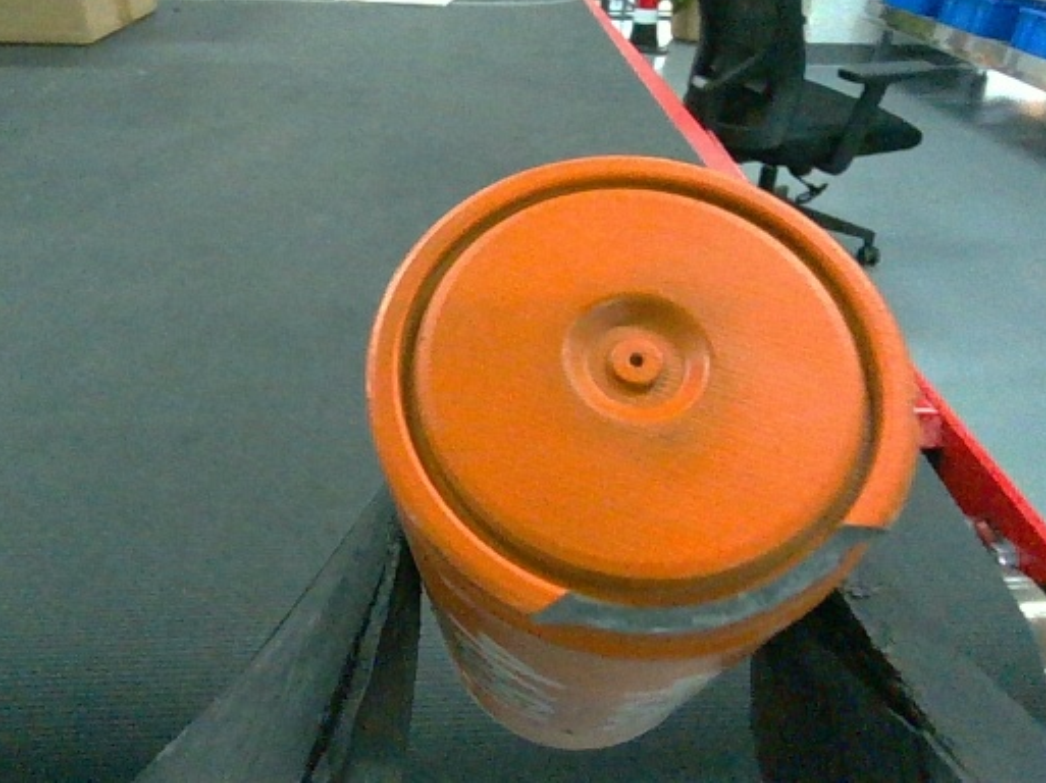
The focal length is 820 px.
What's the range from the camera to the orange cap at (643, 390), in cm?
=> Around 6.6 cm.
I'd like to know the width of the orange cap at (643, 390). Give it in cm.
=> 4.4 cm
